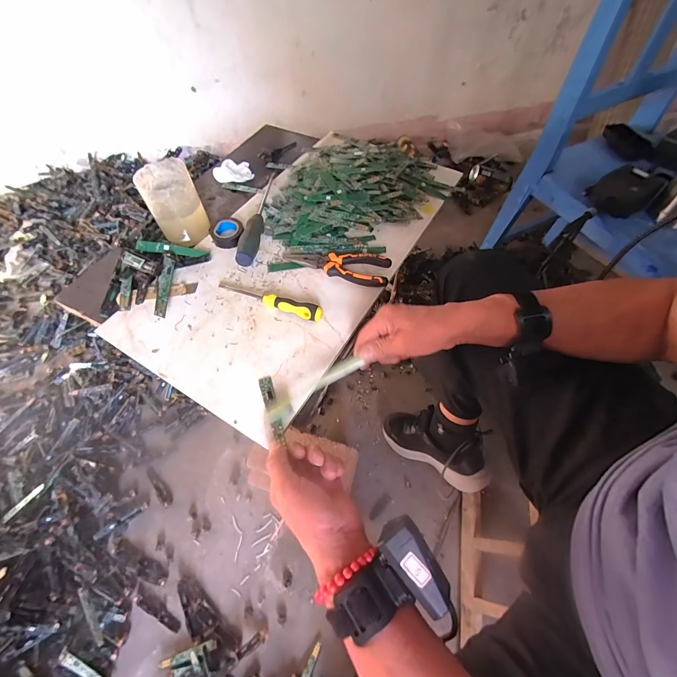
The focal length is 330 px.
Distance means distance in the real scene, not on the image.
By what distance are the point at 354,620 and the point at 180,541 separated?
0.587 meters

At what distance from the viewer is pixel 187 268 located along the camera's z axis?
1.592ft

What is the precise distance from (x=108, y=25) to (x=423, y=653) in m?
1.417

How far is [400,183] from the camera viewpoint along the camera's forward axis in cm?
54.6

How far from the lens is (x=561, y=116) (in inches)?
21.28

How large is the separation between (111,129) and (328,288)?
1.129 meters

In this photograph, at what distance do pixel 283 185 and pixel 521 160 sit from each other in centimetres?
92.5

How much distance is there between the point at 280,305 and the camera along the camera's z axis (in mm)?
441

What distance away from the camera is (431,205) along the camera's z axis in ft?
1.813

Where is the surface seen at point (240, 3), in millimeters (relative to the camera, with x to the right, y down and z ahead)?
(-260, -893, 869)

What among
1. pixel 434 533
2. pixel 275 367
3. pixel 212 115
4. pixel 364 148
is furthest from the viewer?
pixel 212 115

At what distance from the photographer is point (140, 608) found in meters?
0.614

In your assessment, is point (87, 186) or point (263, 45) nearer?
point (263, 45)

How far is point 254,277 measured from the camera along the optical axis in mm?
484

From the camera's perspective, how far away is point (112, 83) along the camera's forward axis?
0.984 meters

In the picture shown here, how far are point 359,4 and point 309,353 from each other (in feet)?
3.136

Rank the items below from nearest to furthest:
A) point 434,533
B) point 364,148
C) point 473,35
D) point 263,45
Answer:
1. point 364,148
2. point 434,533
3. point 473,35
4. point 263,45

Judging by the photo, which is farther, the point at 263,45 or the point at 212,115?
the point at 212,115

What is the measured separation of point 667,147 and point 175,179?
0.861m

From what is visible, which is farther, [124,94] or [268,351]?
[124,94]

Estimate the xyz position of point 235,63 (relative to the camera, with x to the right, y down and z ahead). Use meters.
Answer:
(-0.313, -0.835, 0.990)

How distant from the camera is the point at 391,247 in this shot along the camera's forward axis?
20.02 inches

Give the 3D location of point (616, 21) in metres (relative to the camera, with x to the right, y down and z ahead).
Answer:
(0.394, -0.449, 0.463)
